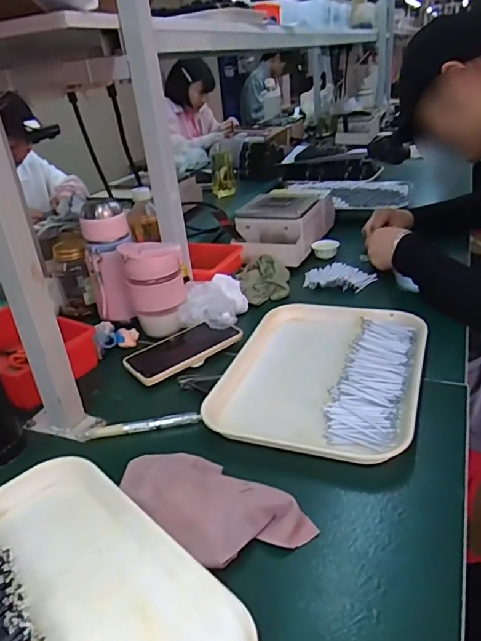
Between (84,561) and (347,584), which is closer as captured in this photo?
(347,584)

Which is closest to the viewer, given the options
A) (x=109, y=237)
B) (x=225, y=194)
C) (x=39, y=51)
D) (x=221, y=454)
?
(x=221, y=454)

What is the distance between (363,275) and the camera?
2.897ft

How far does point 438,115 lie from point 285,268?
374 millimetres

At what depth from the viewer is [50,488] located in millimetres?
492

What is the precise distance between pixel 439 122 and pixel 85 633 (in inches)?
35.33

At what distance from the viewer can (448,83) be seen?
2.652 feet

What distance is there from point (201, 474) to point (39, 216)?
41.47 inches

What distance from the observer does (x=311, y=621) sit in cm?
35.2

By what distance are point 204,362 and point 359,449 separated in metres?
0.258

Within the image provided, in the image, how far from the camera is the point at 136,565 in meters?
0.407

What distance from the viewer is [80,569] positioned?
414mm

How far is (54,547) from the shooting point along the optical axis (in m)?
0.436

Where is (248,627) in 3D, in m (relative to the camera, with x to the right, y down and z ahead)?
(0.006, 0.212, 0.342)

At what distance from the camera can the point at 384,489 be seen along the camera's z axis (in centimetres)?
45.6

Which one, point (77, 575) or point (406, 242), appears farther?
point (406, 242)

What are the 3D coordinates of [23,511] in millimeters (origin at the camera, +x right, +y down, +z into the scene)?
(-207, 182, 471)

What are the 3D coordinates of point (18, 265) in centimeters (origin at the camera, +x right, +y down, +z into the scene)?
(-21.7, -5.4, 48.5)

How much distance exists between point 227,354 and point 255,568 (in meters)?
0.327

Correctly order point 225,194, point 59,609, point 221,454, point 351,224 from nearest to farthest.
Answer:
point 59,609 < point 221,454 < point 351,224 < point 225,194

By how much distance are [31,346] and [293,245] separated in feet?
1.832

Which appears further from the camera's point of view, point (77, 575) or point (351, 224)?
point (351, 224)

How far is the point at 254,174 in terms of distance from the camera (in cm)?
175.6
